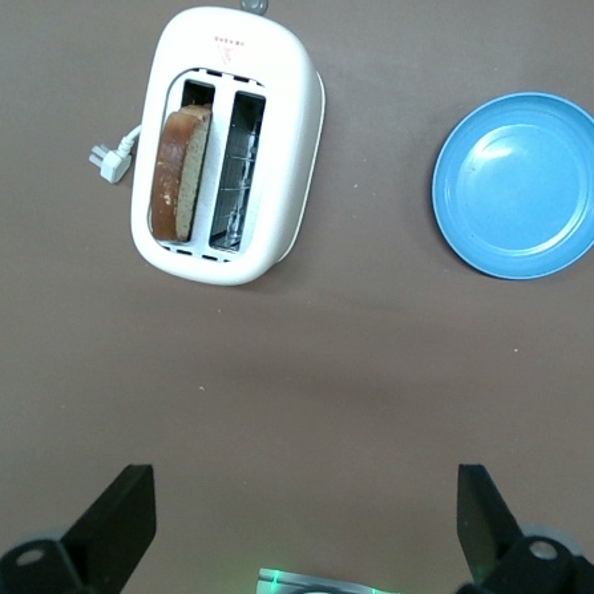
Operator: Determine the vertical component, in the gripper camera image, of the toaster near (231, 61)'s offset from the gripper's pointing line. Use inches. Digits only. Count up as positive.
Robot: +8.3
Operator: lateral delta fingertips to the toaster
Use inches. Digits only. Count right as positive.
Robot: -2.9
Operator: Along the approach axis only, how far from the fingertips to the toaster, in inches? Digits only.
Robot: 10.0
